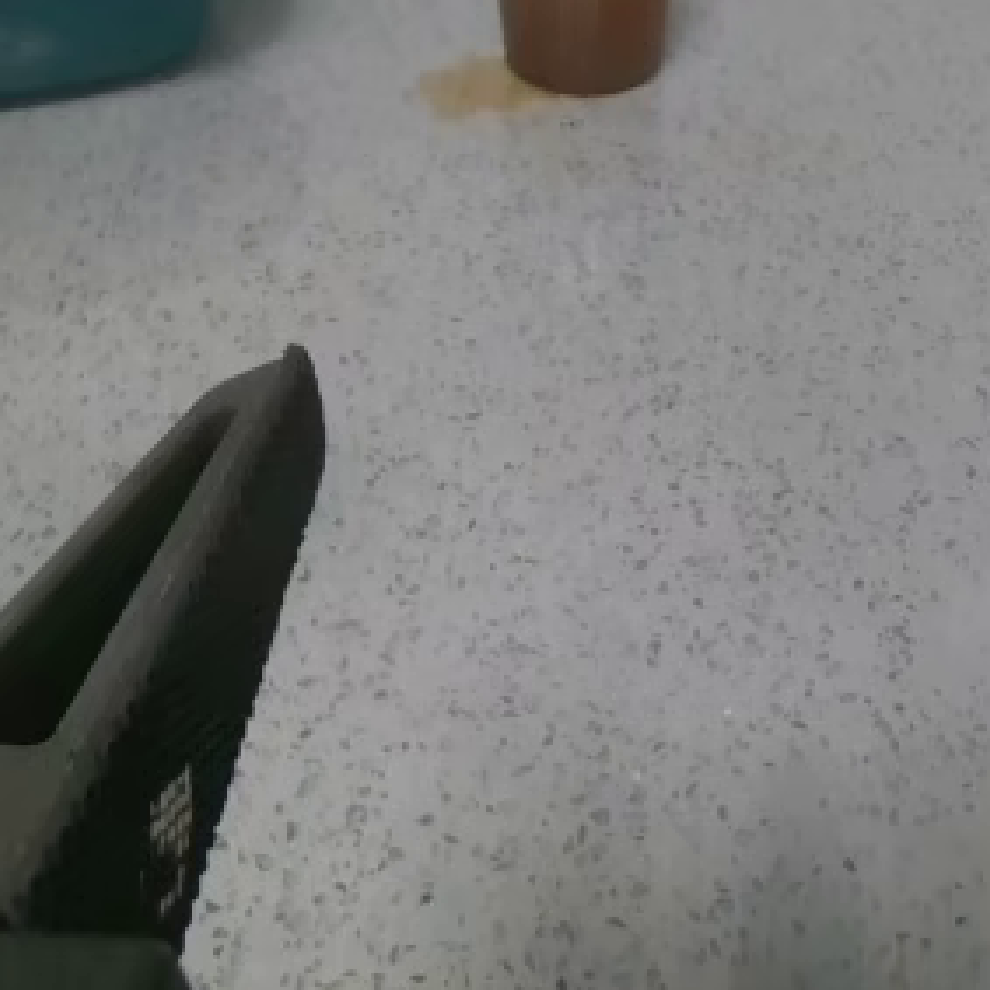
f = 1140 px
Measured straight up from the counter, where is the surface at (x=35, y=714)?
It's 0.176 m up.
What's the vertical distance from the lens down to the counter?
The camera is at 0.250 m.
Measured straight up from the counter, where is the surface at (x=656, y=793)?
It's 0.000 m up.
